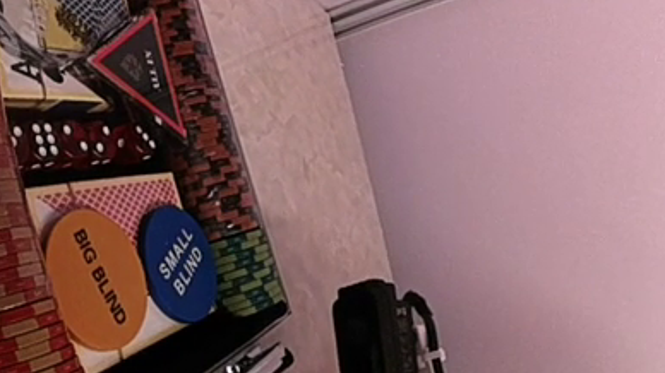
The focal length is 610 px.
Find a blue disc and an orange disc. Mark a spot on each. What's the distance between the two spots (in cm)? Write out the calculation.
Blue disc: at (177, 257), depth ≈ 23.9 cm
Orange disc: at (95, 266), depth ≈ 19.3 cm
Offset across the image ≈ 1.8 cm
Depth offset = 23.9 − 19.3 = 4.6 cm
Distance = √(offset across the image² + depth offset²) = √(1.8² + 4.6²) = 4.9 cm
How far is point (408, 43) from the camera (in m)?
0.71
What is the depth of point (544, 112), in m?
0.65
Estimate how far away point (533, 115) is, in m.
0.65
